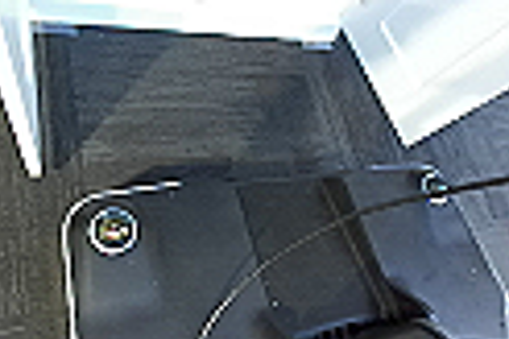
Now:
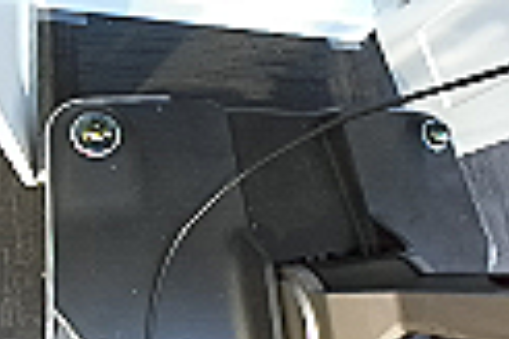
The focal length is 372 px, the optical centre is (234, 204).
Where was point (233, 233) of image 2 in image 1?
[256, 316]
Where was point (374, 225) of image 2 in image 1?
[392, 290]
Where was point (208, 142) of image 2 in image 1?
[222, 224]
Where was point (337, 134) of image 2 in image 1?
[341, 193]
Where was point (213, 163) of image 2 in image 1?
[228, 245]
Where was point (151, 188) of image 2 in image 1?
[171, 279]
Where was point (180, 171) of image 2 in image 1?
[197, 258]
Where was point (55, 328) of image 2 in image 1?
out of view
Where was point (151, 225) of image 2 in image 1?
[174, 319]
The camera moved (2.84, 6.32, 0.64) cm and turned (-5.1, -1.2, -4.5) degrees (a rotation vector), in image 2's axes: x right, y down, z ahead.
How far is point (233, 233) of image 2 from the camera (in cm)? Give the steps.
In image 1: (256, 316)
Lens distortion: small
Without the rotation = (256, 316) rotated by (5.1, 1.2, 4.5) degrees = (256, 283)
Disparity in y = 283 - 233 = 50 px
Pixels from centre = 283 - 204 = 79 px
Depth = (focal length * move down - pixels from centre * move ahead) / disparity = (372 * 6.32 - 79 * 0.64) / 50 = (2351.04 - 50.56) / 50 = 2300.48 / 50 = 46.0 cm
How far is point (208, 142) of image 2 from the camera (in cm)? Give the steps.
In image 1: (222, 224)
Lens distortion: small
Without the rotation = (222, 224) rotated by (5.1, 1.2, 4.5) degrees = (230, 190)
Disparity in y = 190 - 142 = 48 px
Pixels from centre = 190 - 204 = -14 px
Depth = (focal length * move down - pixels from centre * move ahead) / disparity = (372 * 6.32 - (-14) * 0.64) / 48 = (2351.04 - (-8.96)) / 48 = 2360 / 48 = 49.2 cm
